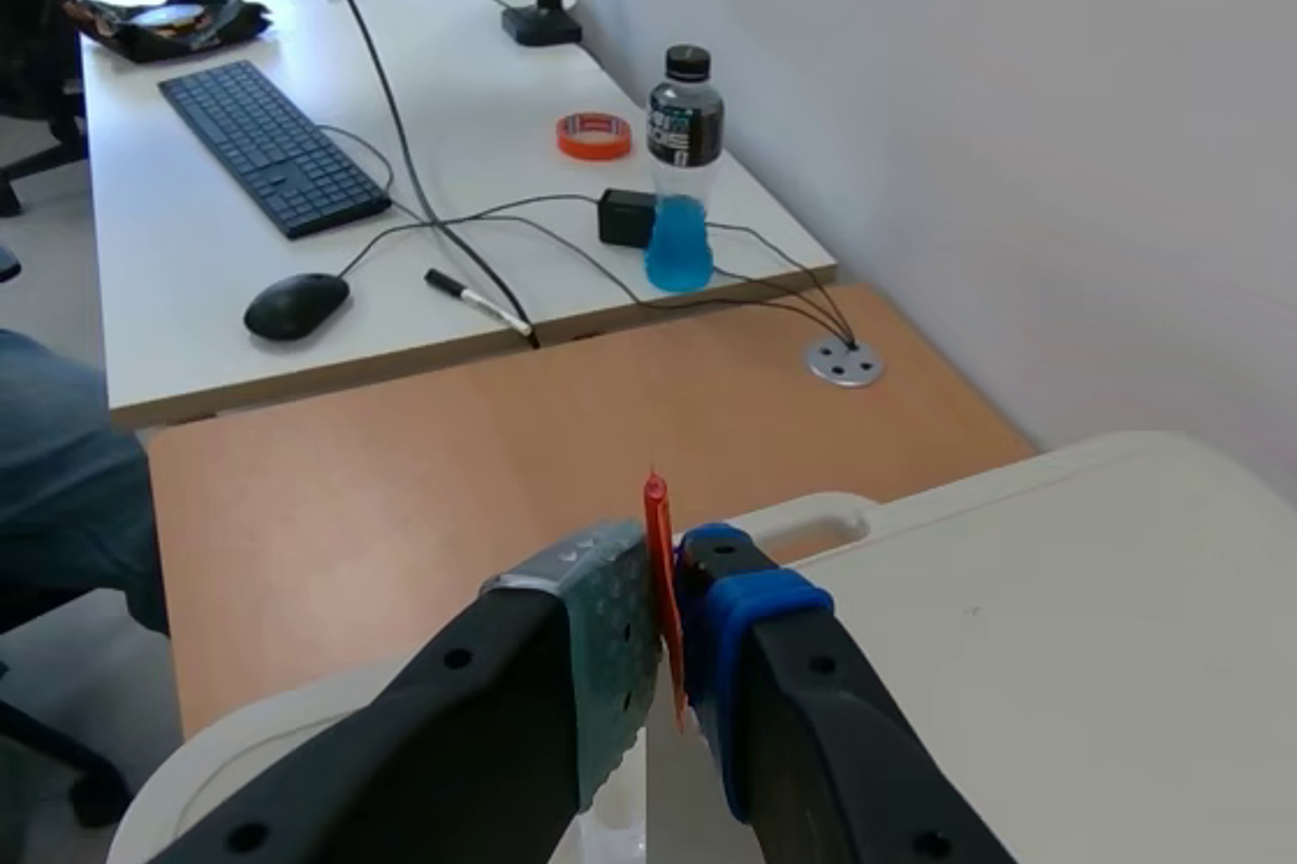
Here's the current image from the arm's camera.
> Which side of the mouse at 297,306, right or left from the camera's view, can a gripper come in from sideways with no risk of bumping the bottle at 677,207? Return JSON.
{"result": "left"}
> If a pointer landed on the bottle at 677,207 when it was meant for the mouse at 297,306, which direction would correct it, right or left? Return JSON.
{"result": "left"}
